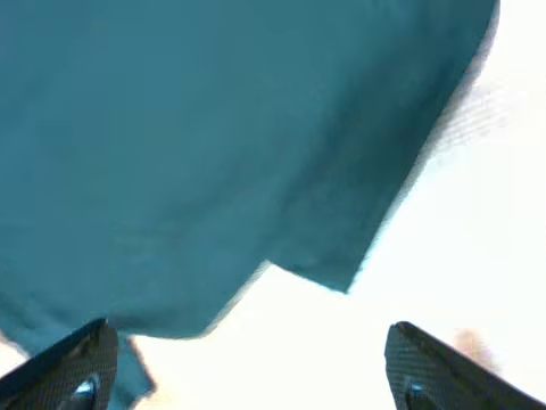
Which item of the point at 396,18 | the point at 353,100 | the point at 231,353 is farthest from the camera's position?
the point at 231,353

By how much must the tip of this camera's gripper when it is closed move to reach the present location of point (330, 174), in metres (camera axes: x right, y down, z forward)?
(0.049, -0.057, 0.190)

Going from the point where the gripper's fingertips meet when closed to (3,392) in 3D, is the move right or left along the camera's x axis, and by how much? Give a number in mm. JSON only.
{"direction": "left", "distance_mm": 36}

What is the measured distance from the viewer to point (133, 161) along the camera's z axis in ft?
1.07

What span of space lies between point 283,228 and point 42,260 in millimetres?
296

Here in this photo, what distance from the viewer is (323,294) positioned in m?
0.33

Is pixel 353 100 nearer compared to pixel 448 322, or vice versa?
pixel 353 100

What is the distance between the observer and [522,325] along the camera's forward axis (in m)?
0.29

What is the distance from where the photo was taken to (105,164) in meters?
0.34

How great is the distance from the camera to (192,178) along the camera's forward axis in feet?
1.04

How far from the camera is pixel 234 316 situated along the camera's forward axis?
363mm

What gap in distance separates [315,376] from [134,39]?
345mm

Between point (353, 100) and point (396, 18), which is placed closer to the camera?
point (396, 18)

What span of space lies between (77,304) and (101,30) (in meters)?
0.31

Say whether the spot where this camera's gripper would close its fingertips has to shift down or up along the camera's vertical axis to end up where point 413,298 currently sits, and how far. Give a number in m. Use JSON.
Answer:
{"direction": "down", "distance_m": 0.042}

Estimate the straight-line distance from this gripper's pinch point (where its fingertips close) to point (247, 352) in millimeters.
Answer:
306

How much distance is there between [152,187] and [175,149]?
46 millimetres

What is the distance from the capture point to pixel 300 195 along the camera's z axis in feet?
0.97

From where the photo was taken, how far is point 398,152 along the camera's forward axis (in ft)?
0.87

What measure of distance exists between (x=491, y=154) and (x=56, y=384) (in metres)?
0.27

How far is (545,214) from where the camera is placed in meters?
0.26

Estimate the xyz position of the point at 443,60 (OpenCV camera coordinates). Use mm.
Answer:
(107, -91, 238)

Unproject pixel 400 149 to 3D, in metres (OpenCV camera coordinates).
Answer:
(0.090, -0.039, 0.265)

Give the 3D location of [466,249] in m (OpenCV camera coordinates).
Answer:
(0.143, 0.033, 0.280)

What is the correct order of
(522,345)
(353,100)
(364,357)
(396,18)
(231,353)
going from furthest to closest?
(231,353), (364,357), (522,345), (353,100), (396,18)

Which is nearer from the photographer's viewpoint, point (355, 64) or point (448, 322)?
point (355, 64)
